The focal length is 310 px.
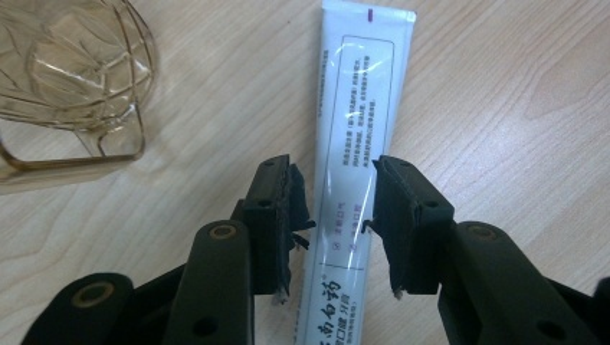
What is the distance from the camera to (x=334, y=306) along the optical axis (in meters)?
0.126

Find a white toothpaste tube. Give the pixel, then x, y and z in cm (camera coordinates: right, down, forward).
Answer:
[356,130], at (2.2, -1.9, 13.6)

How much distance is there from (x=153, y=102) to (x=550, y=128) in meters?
0.203

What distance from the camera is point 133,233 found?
157 millimetres

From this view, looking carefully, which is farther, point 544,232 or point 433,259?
point 544,232

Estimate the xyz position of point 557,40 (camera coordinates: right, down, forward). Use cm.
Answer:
(13.0, -6.8, 16.0)

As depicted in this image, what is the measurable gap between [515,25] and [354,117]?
10.4cm

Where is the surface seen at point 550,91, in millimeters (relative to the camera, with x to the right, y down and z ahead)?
(126, -42, 159)

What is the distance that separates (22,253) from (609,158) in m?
0.301

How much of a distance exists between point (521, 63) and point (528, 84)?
11 mm

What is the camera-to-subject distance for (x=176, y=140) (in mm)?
159

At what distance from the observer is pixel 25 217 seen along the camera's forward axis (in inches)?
6.23

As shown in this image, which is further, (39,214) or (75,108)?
(39,214)

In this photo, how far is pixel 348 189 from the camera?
5.21 inches

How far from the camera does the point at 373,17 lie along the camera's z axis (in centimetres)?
14.9

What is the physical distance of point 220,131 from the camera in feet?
0.522

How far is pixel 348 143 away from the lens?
135 millimetres

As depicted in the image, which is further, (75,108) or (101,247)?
(101,247)
